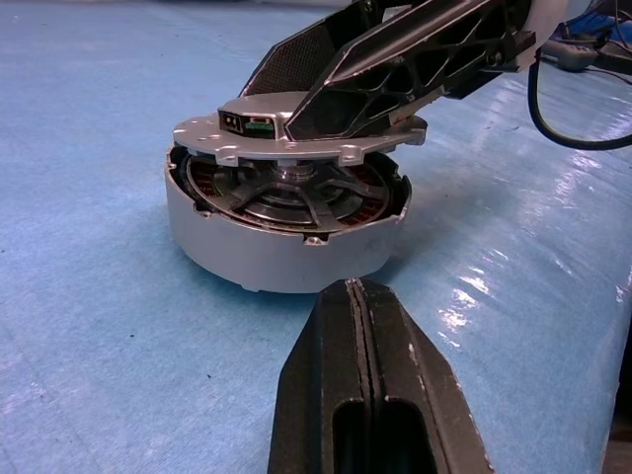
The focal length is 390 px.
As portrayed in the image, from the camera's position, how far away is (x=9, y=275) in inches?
5.08

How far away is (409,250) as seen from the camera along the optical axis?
0.18 metres

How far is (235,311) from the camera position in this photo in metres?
0.13

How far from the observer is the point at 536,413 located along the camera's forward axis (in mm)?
120

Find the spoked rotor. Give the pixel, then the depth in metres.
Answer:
(295, 193), 0.125 metres

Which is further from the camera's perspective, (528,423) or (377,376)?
(528,423)

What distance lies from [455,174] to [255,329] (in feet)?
0.61

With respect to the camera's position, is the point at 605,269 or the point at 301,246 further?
the point at 605,269

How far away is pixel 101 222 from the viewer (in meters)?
0.16

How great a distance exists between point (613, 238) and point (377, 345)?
0.747 ft

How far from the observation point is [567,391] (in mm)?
131

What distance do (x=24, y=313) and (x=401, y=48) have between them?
0.14 metres

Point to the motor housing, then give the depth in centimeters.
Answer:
(277, 257), 11.6 centimeters

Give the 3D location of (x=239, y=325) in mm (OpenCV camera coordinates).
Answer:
(-25, 27, 126)

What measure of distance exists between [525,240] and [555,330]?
0.06 meters

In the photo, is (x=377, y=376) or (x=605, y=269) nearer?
(x=377, y=376)

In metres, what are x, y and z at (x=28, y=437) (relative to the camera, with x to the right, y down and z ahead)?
(-0.068, 0.046, 0.090)

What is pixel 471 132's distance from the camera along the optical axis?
327mm

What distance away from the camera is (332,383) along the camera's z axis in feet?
0.20
